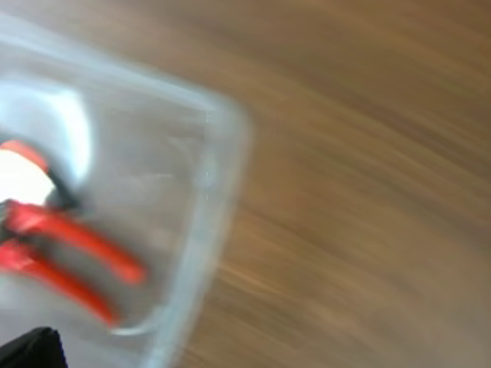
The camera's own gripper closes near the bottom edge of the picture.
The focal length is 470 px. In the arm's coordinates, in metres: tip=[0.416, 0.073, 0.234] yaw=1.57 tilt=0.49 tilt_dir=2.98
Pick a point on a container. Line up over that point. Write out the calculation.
Container: pixel (140, 134)
Spot straight below the gripper: (264, 248)
Gap right in the picture ≈ -0.090 m
Gap up in the picture ≈ 0.081 m
Picture right, in the arm's axes = (cos(yaw), sin(yaw)) = (cos(1.57), sin(1.57)) = (0.001, 1.000)
Picture up, in the arm's axes = (-sin(yaw), cos(yaw)) = (-1.000, 0.001)
Move = gap right * picture right + gap up * picture up = -0.090 * (0.001, 1.000) + 0.081 * (-1.000, 0.001) = (-0.081, -0.090) m
New position = tip + move = (0.416, 0.073) + (-0.081, -0.090) = (0.335, -0.017) m
Length of the move = sqrt((-0.081)^2 + (-0.090)^2) = 0.121 m
Lined up already (within 0.02 m)? 0.121 >= 0.02, so no
